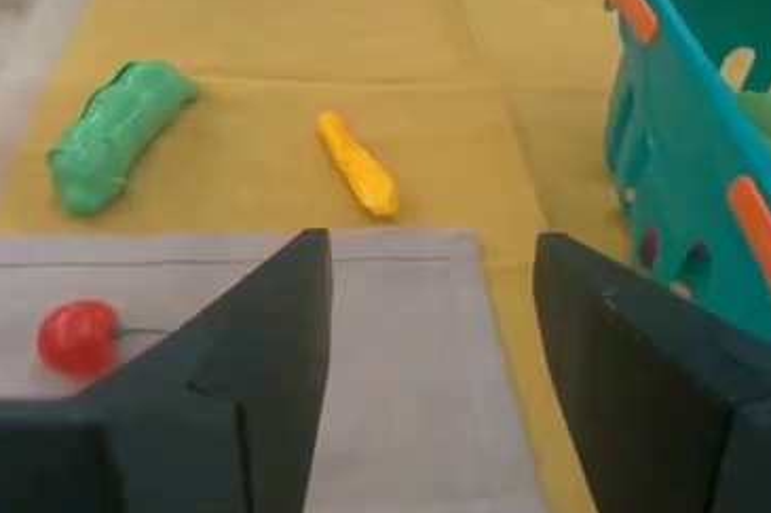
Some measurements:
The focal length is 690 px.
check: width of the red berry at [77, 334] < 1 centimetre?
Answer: nope
